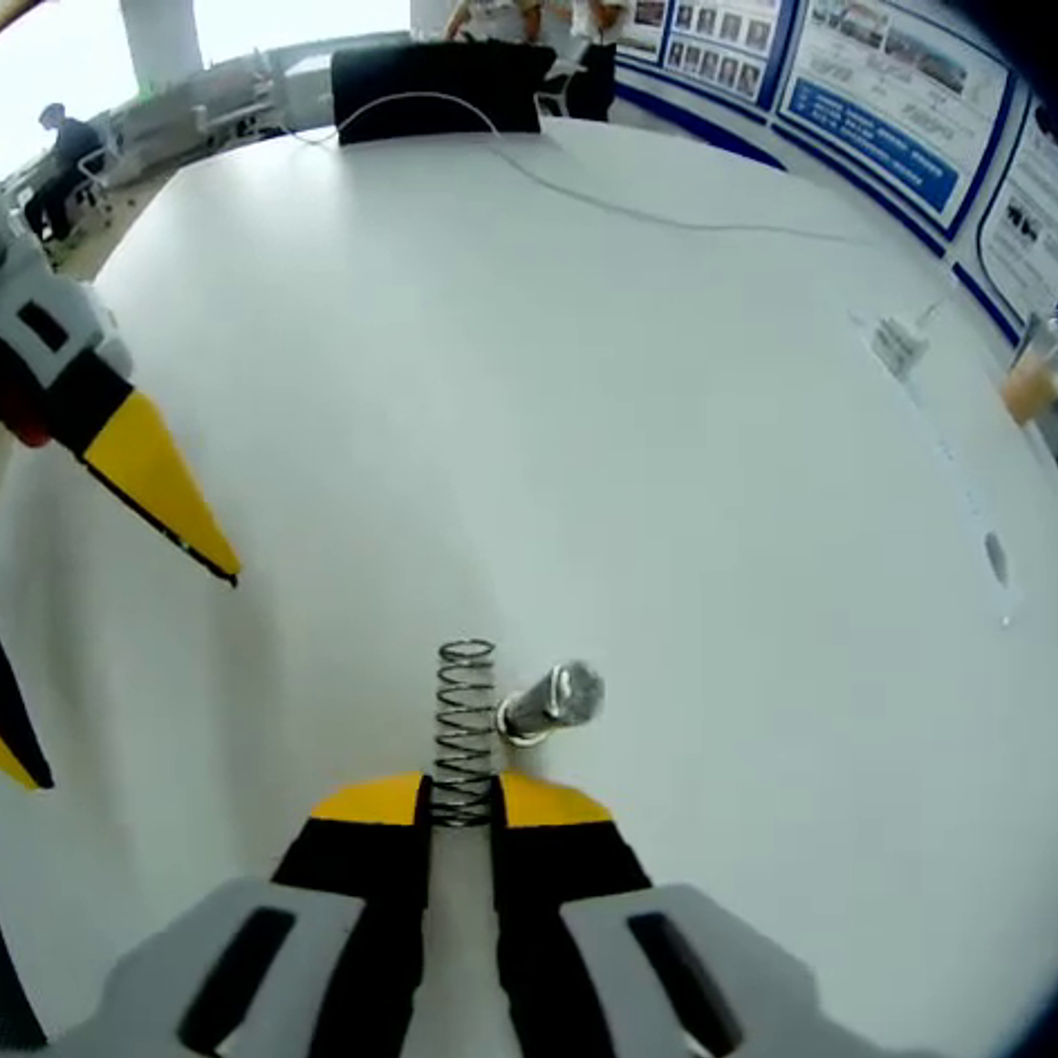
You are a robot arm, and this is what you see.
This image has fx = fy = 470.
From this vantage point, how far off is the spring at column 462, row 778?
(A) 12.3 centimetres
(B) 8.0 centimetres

A

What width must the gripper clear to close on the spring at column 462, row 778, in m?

0.015 metres

